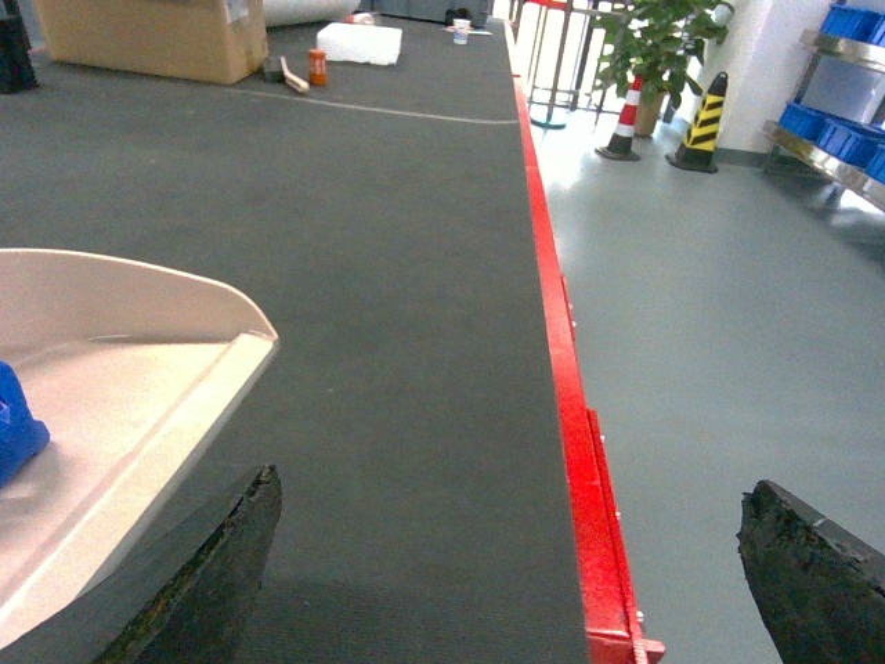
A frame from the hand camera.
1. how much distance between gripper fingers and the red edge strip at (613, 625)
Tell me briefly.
Close to 13.0in.
